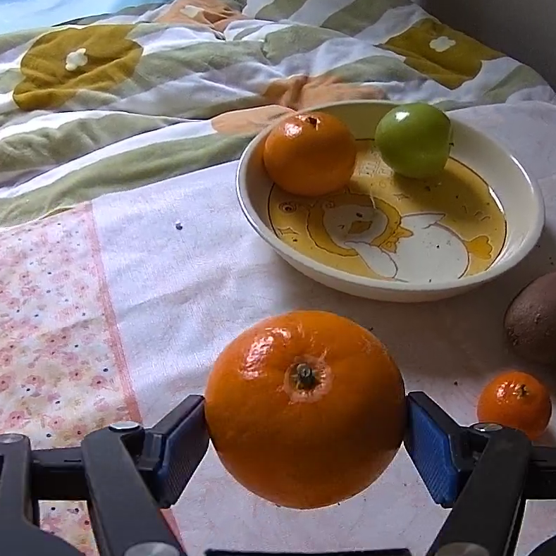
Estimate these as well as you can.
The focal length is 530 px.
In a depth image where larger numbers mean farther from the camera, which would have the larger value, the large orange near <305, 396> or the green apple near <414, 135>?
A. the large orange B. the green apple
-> B
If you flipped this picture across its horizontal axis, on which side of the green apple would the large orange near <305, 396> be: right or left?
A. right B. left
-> B
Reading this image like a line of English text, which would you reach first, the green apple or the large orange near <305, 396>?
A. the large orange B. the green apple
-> A
